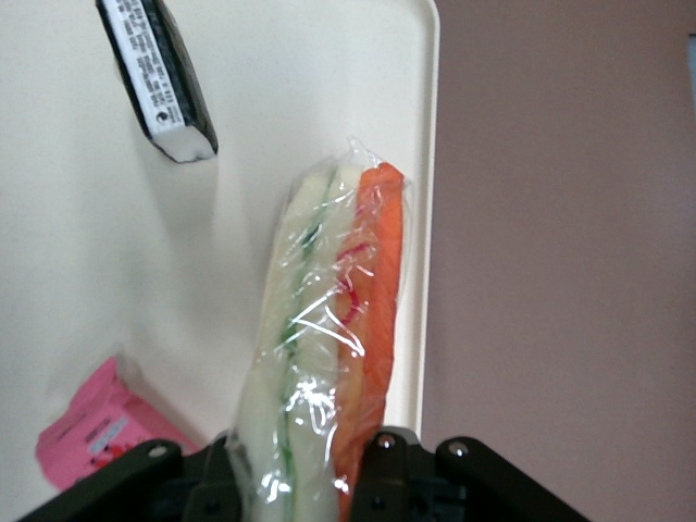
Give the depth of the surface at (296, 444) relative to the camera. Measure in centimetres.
around 10.3 centimetres
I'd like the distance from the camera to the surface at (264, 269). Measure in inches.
around 9.7 inches
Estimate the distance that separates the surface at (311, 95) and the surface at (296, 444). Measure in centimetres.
around 20.7 centimetres
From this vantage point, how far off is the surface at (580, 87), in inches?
around 10.8 inches
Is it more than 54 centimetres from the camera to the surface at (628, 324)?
no
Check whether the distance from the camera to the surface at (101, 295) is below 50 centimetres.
yes
